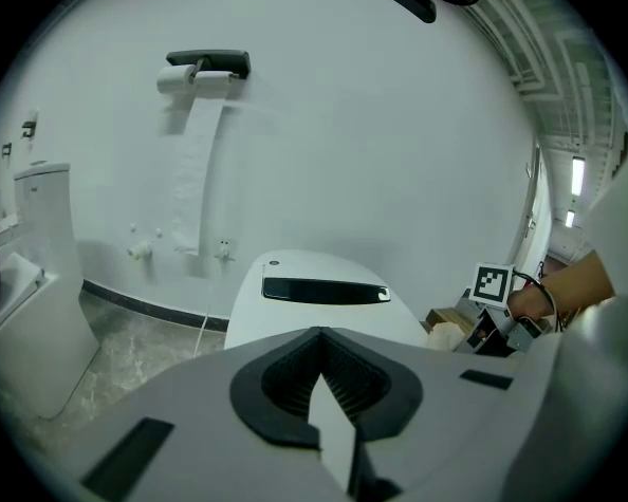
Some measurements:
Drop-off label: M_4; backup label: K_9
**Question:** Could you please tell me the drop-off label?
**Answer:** The drop-off label is M_4.

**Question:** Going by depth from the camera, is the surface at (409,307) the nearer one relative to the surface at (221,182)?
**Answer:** No

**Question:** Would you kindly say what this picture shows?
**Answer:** A gripper is seen in a room with white toilet fixtures and paper rolls hanging on a pale wall.

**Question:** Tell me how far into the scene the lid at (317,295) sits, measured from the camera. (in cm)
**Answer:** Approximately 29 centimetres

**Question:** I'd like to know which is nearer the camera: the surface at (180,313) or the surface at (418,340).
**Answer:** The surface at (418,340)

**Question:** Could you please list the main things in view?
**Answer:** Toilet paper rolls, wall holder, white toilets, gripper, square marker

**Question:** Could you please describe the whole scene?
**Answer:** The view looks past a gripper towards a white fixture with a dark glossy panel, set against a pale wall. A holder on the wall carries toilet paper, with a long strip hanging down, and another white toilet stands on the left. On the right there are a black-and-white square marker, some cluttered items and a ceiling with pipes and lights.

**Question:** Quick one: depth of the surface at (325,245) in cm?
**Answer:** Approximately 59 centimetres

